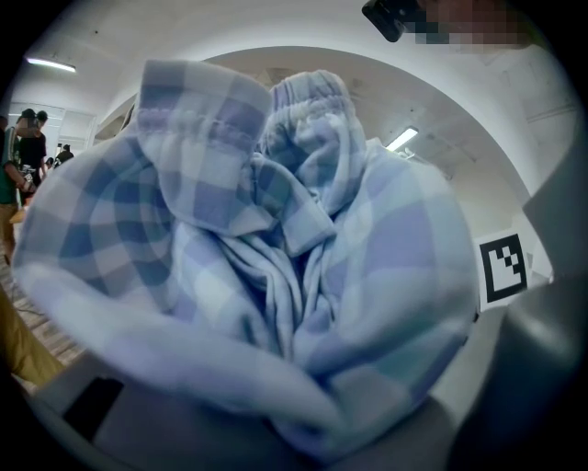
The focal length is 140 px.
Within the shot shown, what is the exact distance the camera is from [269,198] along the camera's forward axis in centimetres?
10.7

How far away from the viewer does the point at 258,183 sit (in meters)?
0.107
